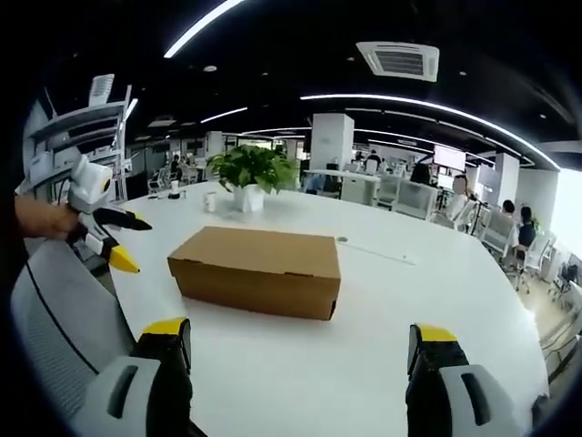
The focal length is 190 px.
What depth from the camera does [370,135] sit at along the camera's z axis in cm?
549.9

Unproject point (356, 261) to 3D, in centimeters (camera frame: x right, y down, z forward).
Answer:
(15.1, 7.2, 49.0)

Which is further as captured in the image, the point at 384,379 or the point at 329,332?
the point at 329,332

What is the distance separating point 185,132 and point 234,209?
261.07 inches

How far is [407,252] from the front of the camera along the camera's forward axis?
1.815ft

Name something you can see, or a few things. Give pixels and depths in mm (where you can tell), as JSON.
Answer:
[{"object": "grey mesh chair", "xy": [51, 359]}, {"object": "shoe box", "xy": [256, 269], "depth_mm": 274}]

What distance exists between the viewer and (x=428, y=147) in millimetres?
4795

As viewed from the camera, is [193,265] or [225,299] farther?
[225,299]

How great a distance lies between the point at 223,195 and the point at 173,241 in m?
0.707

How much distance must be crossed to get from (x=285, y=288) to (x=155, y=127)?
712.7 cm

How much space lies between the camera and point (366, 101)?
12.900 ft

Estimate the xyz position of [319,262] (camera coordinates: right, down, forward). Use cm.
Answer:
(3.1, 4.5, 30.1)

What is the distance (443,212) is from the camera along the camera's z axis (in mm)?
1968

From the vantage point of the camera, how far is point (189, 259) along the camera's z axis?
0.921 feet

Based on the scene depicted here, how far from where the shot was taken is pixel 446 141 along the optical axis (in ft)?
14.390

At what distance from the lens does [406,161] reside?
512.0 cm

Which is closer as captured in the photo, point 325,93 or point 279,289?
point 279,289

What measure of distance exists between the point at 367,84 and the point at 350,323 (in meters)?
4.291
